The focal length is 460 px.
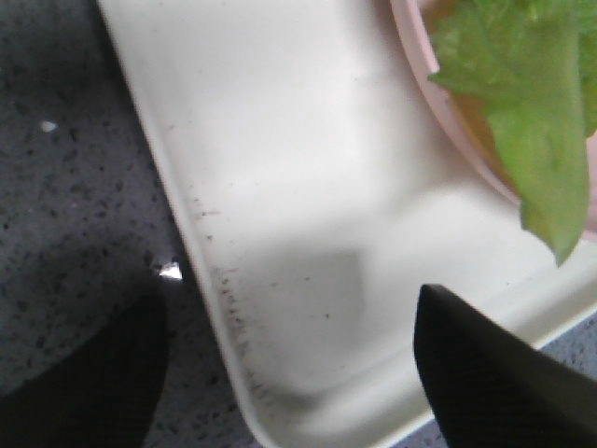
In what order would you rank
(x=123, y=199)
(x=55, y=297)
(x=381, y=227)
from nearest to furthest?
(x=55, y=297), (x=123, y=199), (x=381, y=227)

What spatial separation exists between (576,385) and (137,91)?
8.9 cm

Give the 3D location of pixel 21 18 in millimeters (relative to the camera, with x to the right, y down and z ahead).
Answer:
(-65, -46, 114)

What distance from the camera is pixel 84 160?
10.8 centimetres

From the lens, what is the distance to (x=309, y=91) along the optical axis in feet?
0.460

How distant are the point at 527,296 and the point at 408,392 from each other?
2.46 inches

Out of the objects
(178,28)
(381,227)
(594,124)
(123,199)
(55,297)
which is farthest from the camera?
(594,124)

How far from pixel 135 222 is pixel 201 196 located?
0.050 feet

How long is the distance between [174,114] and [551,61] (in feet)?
0.339

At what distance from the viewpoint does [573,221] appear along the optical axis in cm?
10.7

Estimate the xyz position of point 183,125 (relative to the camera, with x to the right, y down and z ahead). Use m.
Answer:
(-0.024, -0.018, 0.105)

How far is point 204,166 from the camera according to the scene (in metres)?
0.104

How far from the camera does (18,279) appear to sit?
86 millimetres

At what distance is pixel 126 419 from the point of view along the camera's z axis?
6.7 cm

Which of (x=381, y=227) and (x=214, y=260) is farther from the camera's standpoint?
(x=381, y=227)

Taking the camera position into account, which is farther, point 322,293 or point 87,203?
point 322,293

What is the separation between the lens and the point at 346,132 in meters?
0.145

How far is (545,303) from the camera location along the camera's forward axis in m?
0.175

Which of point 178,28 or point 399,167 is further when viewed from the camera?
point 399,167

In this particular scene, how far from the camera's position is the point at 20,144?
0.345 ft

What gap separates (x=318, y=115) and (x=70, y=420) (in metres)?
0.103

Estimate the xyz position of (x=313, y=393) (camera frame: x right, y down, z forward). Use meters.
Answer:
(0.008, 0.058, 0.142)

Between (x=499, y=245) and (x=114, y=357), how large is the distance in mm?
141
